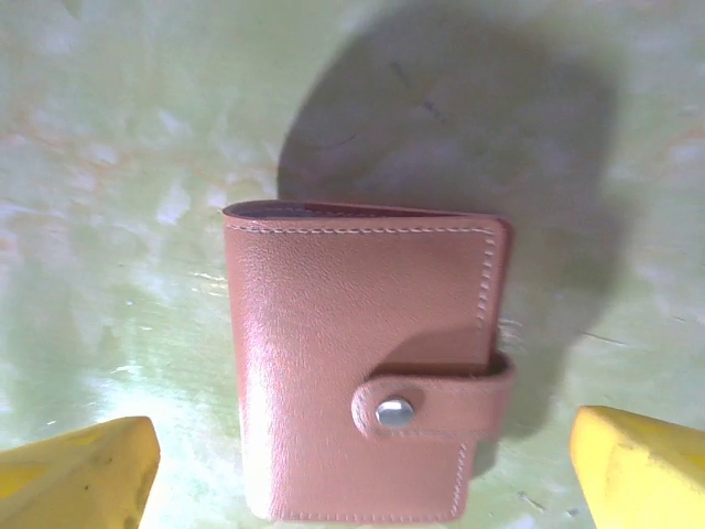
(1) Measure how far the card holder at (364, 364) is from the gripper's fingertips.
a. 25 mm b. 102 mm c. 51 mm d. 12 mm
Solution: a
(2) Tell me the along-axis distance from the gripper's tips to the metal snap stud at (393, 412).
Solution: 20 mm.
